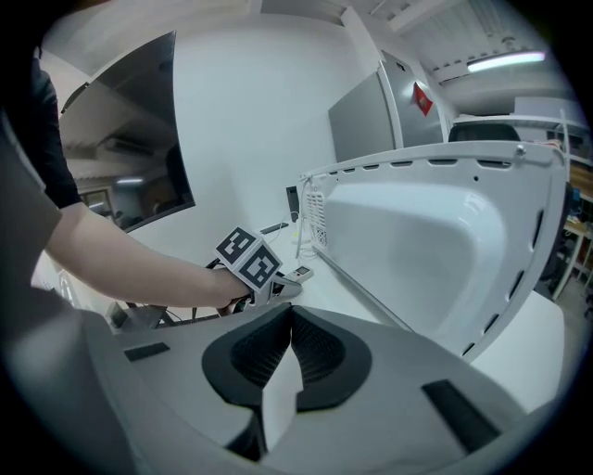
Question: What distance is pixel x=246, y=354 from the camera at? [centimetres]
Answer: 5.5 centimetres, roughly.

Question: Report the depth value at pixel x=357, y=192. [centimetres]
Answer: Pixel x=357, y=192 sits about 18.4 centimetres away.

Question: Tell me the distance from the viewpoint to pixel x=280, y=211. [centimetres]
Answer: About 92.0 centimetres from the camera.

